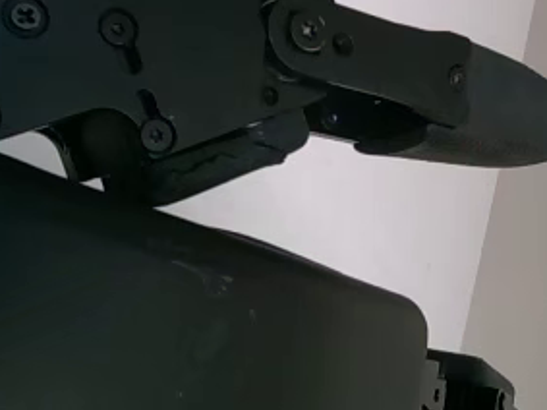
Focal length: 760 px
What's the camera's distance to point (511, 322)? Answer in millimetres. Digits only.
800
What's the camera's distance to point (445, 271)? Answer in millimetres. Digits only.
660
What's the camera's distance to point (389, 167)? Answer in millimetres. Digits only.
526
What's the camera's distance to point (370, 248)? Answer in millimetres. Digits only.
517
